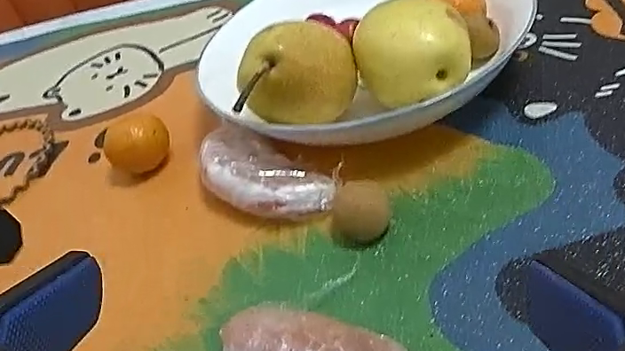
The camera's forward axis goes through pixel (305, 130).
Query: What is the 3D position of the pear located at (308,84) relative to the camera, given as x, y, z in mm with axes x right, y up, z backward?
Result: (-1, 7, -326)
